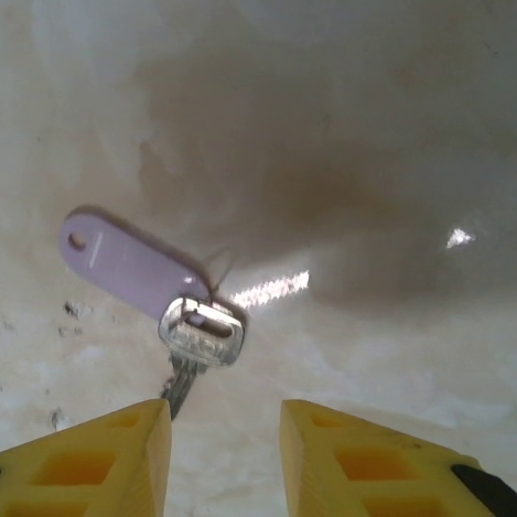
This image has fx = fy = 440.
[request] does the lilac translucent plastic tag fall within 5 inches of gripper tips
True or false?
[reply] True
